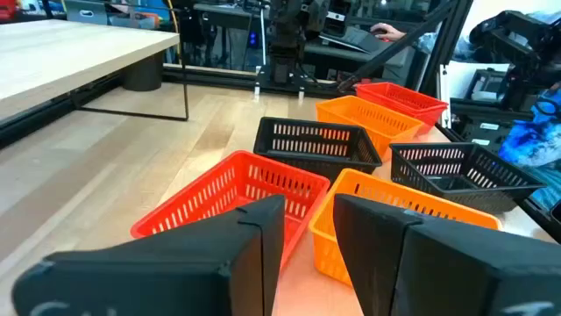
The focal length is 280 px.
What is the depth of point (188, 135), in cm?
50.0
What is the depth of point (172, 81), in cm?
67.1
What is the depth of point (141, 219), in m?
0.228
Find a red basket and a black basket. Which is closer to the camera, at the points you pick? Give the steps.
Red basket: pixel (425, 106), depth: about 59.5 cm
Black basket: pixel (454, 170), depth: about 45.3 cm
Comparison: 45.3 < 59.5
Answer: black basket
